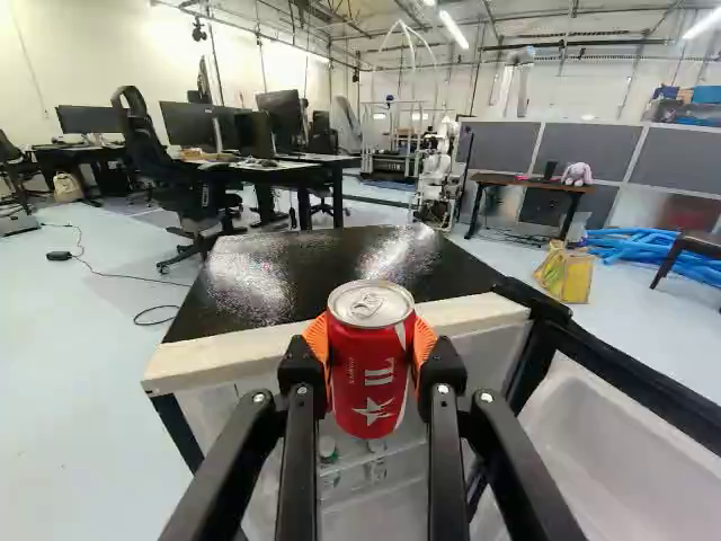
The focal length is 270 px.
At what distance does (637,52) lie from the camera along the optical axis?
211.10 inches

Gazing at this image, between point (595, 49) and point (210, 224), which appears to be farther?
point (595, 49)

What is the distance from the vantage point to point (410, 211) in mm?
3269

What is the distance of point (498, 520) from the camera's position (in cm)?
41.1

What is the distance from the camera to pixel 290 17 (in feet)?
18.696

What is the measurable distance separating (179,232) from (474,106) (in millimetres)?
6781

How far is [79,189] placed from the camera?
12.869 ft

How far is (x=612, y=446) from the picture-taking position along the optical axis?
0.958ft

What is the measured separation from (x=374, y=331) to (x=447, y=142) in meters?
2.980

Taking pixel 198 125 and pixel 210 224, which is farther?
pixel 198 125

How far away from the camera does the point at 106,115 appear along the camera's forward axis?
3.236 m

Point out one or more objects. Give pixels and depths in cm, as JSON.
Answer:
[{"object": "fridge", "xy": [311, 268], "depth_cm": 44.2}, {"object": "red can", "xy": [371, 393], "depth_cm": 17.0}]

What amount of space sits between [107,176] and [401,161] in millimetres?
5157

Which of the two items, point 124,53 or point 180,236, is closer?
point 180,236

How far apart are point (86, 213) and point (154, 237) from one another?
172.0cm

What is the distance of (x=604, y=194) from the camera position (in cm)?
281.1

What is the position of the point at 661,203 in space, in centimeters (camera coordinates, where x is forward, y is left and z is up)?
(266.4, -295.6, 79.9)

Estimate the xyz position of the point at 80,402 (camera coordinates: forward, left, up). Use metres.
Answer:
(1.063, 1.190, -0.495)
